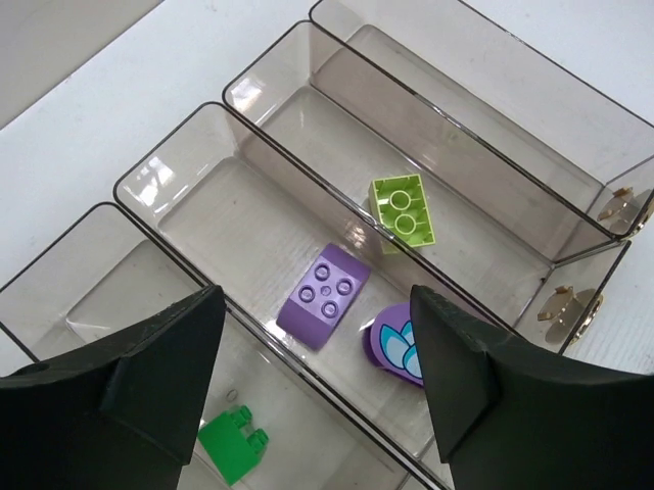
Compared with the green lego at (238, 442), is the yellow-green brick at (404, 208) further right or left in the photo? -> right
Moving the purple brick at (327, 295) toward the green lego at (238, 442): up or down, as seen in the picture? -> down
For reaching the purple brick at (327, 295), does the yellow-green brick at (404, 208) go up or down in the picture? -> down
